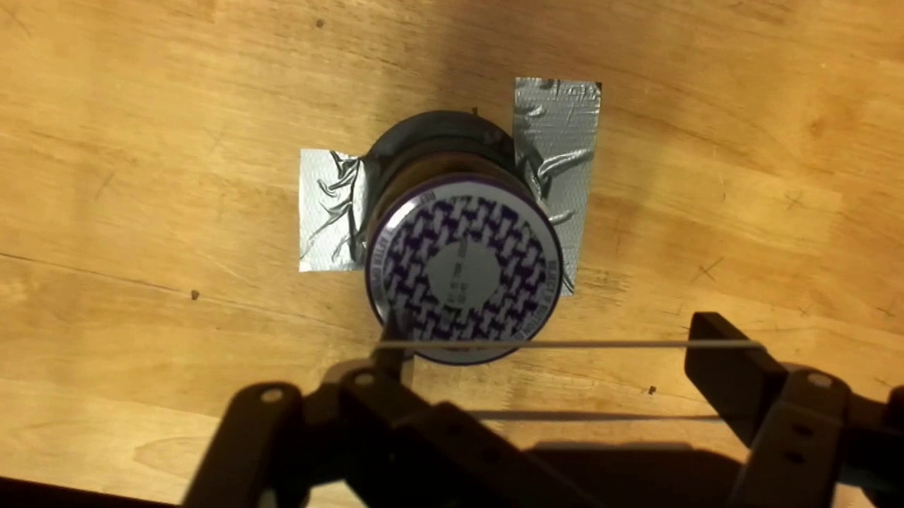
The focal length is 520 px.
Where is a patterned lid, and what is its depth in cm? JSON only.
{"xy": [462, 267], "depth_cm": 17.0}
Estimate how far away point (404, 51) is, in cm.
27.8
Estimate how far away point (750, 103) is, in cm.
29.8
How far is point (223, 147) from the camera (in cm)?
28.5
